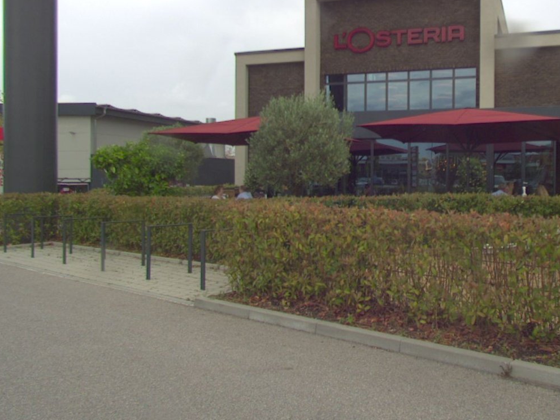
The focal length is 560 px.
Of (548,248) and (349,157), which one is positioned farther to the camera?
(349,157)

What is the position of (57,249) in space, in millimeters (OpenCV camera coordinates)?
(-4873, 827, 13466)

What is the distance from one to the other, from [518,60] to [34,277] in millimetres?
18130

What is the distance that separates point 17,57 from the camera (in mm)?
14859

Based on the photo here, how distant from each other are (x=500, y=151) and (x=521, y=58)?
5.56 metres

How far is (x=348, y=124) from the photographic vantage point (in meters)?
9.41

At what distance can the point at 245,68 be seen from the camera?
83.6 ft

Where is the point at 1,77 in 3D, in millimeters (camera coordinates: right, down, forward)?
(-6843, -3250, 15057)

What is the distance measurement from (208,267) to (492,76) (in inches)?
606

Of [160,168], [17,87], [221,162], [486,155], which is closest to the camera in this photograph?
[160,168]

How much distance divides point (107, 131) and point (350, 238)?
31.3 meters

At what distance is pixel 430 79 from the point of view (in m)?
22.1

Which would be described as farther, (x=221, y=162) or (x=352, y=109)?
(x=221, y=162)

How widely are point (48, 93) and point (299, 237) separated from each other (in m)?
11.5

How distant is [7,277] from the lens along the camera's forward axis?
9.77 metres

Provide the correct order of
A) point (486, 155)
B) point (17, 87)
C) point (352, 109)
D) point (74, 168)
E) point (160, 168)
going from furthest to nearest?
point (74, 168)
point (486, 155)
point (17, 87)
point (160, 168)
point (352, 109)

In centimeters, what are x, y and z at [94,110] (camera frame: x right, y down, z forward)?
(-1012, -541, 3287)

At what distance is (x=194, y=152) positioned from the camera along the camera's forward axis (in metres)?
18.2

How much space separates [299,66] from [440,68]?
20.4 ft

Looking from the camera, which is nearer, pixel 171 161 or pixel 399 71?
pixel 171 161

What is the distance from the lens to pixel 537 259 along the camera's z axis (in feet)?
14.8

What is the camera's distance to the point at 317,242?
228 inches

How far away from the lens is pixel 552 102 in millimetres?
19980
